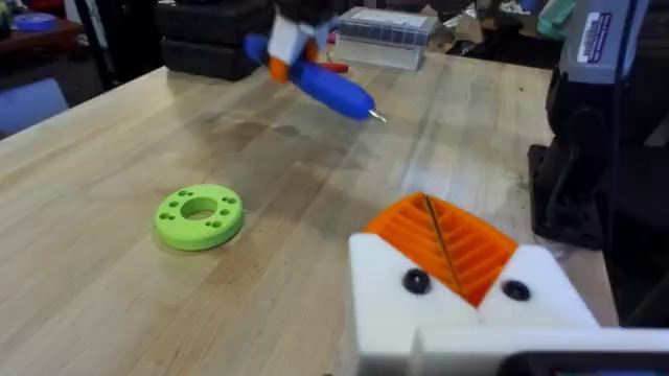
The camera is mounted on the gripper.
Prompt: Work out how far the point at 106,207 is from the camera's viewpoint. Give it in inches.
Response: Around 16.9 inches.

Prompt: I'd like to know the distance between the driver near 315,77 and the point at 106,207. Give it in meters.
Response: Around 0.289 meters.

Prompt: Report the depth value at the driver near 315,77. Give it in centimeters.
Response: Around 48.3 centimeters.

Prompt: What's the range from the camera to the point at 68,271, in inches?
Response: Around 14.0 inches.

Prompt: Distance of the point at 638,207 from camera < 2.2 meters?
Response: Yes.

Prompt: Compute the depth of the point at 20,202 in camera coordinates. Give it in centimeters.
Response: Around 43.0 centimeters.

